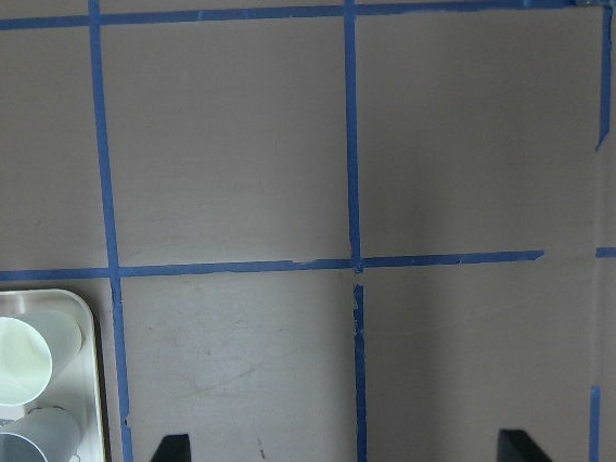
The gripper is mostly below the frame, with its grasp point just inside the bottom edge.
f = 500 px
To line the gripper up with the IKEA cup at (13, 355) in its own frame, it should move 288 millimetres left and 65 millimetres down.
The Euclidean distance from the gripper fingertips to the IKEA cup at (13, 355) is 430 millimetres.
